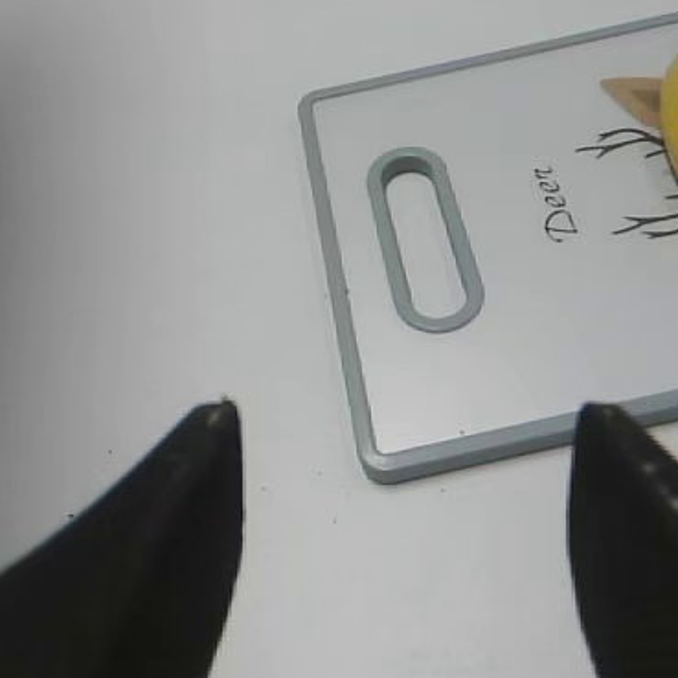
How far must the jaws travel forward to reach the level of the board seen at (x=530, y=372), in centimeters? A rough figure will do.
The board seen at (x=530, y=372) is 22 cm ahead.
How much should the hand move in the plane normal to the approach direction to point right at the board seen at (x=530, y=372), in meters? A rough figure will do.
It's 0.05 m right and 0.11 m down in the gripper's frame.
